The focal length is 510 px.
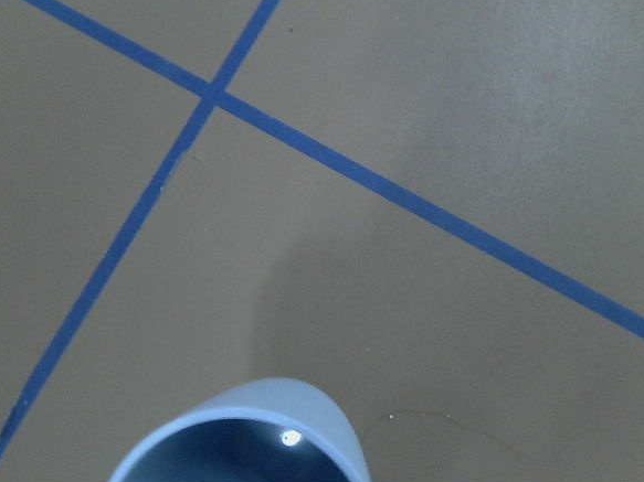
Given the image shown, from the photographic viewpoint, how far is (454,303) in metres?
0.278

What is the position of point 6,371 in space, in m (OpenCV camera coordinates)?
(-0.181, 0.075, 0.293)

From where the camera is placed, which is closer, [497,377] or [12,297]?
[497,377]

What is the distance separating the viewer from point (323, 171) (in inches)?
11.56

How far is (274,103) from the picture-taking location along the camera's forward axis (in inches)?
11.87

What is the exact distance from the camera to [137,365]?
287 millimetres

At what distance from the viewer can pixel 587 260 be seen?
275 millimetres

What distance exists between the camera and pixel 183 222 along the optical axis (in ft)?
0.972

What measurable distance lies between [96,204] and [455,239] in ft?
0.685

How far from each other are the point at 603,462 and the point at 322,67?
10.45 inches

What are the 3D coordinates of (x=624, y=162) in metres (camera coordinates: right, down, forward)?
(0.168, -0.043, 0.280)

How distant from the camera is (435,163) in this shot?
28.9 cm

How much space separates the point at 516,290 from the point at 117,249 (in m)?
0.226

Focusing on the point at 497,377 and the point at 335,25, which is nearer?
the point at 497,377

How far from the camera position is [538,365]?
10.62 inches

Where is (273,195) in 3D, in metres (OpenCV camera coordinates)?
(-0.028, -0.026, 0.294)

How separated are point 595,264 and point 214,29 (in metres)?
0.258

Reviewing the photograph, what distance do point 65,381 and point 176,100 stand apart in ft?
0.572

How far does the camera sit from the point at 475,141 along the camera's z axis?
289mm

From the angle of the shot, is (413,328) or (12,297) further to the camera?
(12,297)

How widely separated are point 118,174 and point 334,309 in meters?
0.150
